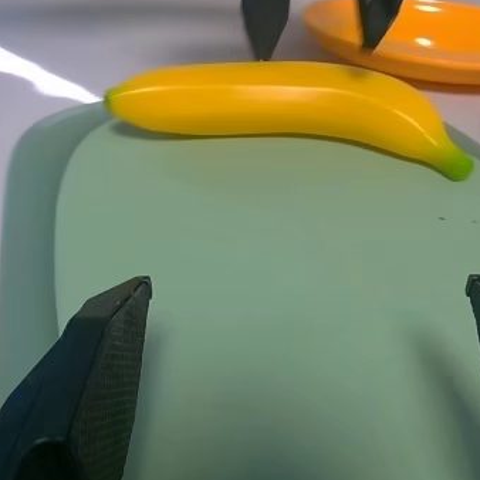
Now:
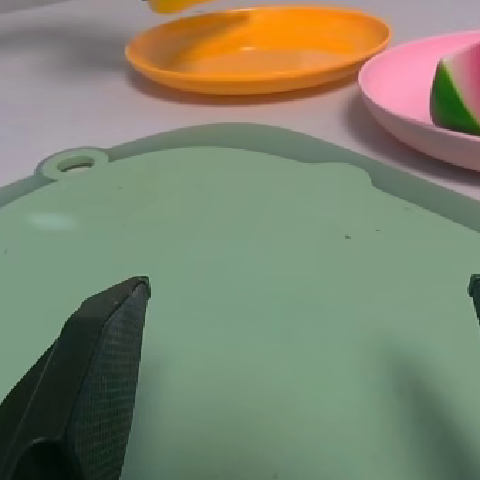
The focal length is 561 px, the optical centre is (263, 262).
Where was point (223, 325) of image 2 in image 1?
[292, 252]
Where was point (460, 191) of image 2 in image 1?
out of view
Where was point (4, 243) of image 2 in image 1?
[137, 137]
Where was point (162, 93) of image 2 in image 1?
[324, 56]
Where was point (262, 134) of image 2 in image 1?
hidden
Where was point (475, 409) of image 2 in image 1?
out of view
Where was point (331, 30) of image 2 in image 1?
out of view
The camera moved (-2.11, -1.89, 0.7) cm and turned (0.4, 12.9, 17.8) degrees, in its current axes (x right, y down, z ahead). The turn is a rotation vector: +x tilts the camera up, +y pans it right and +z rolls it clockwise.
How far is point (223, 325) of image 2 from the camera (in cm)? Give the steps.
Same point in image 1: (292, 252)
Lens distortion: small
With the camera's turn undone = (292, 252) rotated by (-0.4, -12.9, -17.8) degrees = (163, 267)
Shift in x = 163 - 223 = -60 px
Pixels from centre = 163 - 263 = -100 px
Depth = (focal length · move right - pixels from centre · move ahead) / shift = (561 · (-2.11) - (-100) · 0.7) / (-60) = (-1183.71 - (-70)) / (-60) = -1113.71 / (-60) = 18.6 cm
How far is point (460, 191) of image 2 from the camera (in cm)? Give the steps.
Same point in image 1: out of view, so can't triangulate
Depth by eye ≈ 25.0 cm
